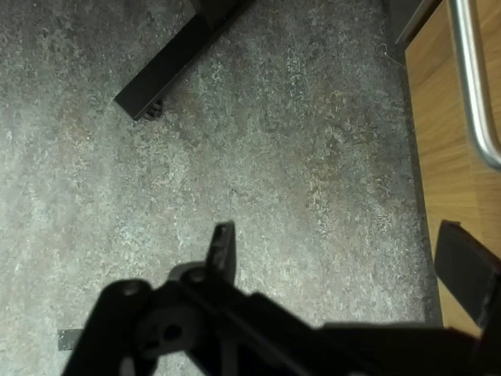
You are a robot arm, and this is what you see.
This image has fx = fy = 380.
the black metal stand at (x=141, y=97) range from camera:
85 cm
